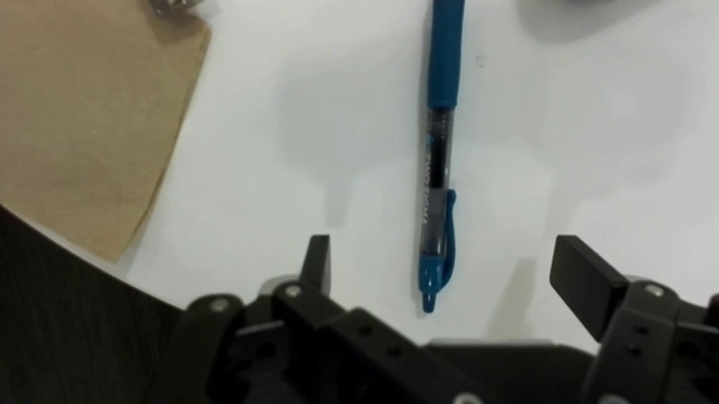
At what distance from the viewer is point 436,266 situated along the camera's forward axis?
17.5cm

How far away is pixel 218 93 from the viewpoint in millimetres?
162

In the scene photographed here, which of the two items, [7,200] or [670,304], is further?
[7,200]

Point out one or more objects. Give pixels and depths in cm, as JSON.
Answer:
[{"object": "pen", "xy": [440, 151], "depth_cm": 16.1}]

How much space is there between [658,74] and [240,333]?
17.3 centimetres

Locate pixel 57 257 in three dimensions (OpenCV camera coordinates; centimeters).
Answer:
(-73.2, 13.0, 98.7)

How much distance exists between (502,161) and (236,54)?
113 mm

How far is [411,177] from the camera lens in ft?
0.558

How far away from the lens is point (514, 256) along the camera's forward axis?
179mm

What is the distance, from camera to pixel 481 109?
16.2 centimetres

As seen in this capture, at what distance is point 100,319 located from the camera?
1031mm

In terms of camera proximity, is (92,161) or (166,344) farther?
(166,344)

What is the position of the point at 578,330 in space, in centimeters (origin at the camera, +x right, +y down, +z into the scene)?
(9.8, 5.8, 18.8)

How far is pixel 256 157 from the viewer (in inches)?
6.65

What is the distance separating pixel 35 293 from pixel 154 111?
3.744ft

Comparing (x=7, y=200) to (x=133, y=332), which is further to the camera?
(x=133, y=332)

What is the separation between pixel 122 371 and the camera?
1072mm

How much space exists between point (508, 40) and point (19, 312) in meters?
1.298
